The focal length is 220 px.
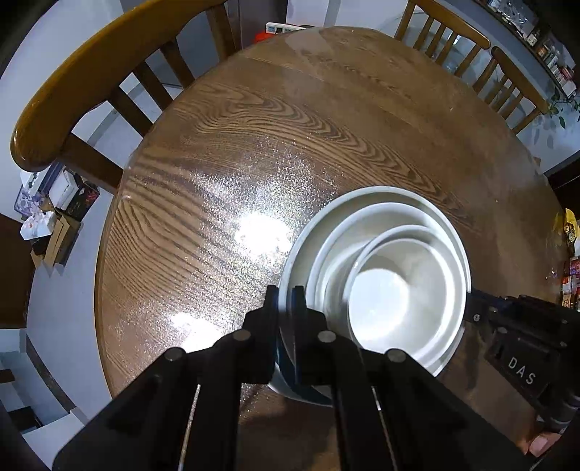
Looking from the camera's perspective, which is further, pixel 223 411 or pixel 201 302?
pixel 201 302

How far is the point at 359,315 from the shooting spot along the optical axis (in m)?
0.140

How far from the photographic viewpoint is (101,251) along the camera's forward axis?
17.0cm

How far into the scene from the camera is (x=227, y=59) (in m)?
0.243

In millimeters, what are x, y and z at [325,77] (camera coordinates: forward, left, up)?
(247, -46, 221)

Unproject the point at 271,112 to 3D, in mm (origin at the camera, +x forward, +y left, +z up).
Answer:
(221, 23, 141)

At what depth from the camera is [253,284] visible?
17.9cm

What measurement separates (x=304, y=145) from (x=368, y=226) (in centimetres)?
12.8

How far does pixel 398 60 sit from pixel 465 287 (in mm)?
424

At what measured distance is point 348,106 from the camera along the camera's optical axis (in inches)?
9.27

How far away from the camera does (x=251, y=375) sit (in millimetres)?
64

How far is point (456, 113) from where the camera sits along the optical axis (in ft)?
0.889

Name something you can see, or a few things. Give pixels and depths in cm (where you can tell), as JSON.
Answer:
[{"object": "round wooden table", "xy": [275, 144], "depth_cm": 21.1}, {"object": "large white bowl", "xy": [373, 197], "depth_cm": 13.1}, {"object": "small bowl", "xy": [394, 296], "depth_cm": 14.1}, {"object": "blue bowl", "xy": [286, 377]}]

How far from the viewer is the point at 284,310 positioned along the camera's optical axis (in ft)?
0.360

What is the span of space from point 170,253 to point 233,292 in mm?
68

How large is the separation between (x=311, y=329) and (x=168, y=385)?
0.193 ft

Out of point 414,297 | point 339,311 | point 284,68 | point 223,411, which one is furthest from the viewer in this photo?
point 284,68

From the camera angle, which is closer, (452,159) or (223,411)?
(223,411)
